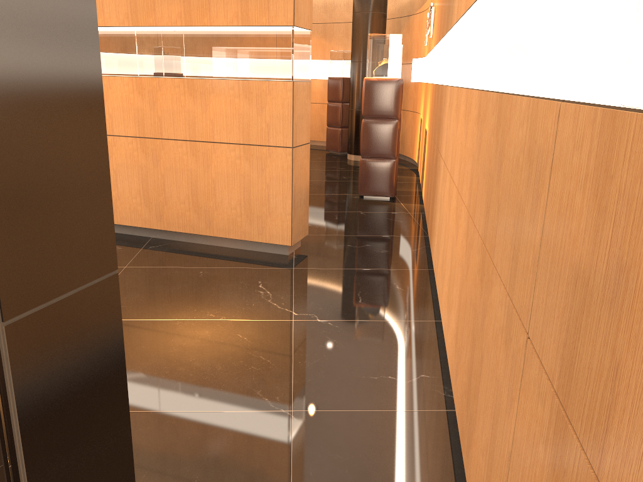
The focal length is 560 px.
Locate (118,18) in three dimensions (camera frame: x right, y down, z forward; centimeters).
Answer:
(-171, -188, 469)

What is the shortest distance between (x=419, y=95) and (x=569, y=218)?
9014mm

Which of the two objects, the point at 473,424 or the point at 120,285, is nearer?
the point at 473,424

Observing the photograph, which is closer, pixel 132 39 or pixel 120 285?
pixel 120 285

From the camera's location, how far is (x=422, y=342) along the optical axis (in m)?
3.27

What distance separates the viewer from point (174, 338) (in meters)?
3.24

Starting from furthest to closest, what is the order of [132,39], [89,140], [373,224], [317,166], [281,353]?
[317,166], [373,224], [132,39], [281,353], [89,140]

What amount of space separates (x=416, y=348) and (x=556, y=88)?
2.24m

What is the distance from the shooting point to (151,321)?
346 centimetres

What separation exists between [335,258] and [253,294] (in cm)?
105

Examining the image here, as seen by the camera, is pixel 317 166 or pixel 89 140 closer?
pixel 89 140

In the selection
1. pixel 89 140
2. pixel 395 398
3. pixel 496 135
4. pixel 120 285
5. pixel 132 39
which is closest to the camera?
pixel 89 140

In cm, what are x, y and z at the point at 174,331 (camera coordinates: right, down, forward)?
(-88, 54, 333)

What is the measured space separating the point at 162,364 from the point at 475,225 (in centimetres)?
177

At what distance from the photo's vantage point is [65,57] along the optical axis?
1.33m

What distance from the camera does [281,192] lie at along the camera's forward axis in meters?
4.62

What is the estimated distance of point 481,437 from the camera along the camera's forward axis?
1.76 meters

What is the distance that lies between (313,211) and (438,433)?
4.21m

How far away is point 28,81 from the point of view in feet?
4.05

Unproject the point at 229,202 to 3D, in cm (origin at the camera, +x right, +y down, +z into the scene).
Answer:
(-79, -33, 480)

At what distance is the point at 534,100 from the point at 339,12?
11.2 metres

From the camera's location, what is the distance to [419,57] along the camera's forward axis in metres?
9.66

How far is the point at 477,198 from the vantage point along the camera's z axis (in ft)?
7.13
